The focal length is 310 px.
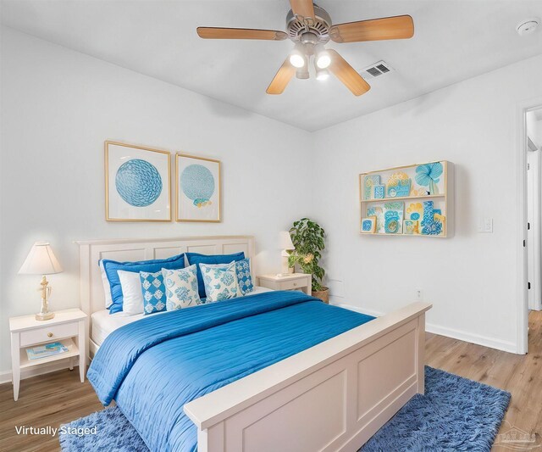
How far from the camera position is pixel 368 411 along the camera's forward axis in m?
1.74

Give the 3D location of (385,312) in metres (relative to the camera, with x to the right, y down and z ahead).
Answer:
(1.49, 1.12, 3.98)

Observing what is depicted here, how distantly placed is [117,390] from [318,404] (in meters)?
1.19

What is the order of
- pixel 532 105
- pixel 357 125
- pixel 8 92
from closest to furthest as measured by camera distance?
pixel 8 92, pixel 532 105, pixel 357 125

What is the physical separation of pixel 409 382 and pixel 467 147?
8.01ft

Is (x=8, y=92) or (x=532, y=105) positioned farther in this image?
(x=532, y=105)

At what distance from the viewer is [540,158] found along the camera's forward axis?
167 inches

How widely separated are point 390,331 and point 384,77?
2517mm

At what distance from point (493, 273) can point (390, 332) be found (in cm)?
190

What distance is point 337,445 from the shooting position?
5.01 feet

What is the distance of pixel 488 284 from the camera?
10.2ft

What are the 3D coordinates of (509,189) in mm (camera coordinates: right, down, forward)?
(2276, -348, 2934)

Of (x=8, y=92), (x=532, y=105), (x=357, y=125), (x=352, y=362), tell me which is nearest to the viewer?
(x=352, y=362)

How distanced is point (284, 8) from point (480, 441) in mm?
2920

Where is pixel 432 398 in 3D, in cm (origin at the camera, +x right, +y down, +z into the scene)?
(113, 121, 215)

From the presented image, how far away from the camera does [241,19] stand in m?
2.23

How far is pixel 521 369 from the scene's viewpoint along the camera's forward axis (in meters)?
2.59

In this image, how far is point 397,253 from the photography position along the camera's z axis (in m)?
3.83

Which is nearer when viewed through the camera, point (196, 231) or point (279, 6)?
point (279, 6)

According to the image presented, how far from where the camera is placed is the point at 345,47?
102 inches

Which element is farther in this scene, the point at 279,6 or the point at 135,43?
the point at 135,43

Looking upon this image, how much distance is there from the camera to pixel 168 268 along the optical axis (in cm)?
283

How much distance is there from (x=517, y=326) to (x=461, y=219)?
1116mm
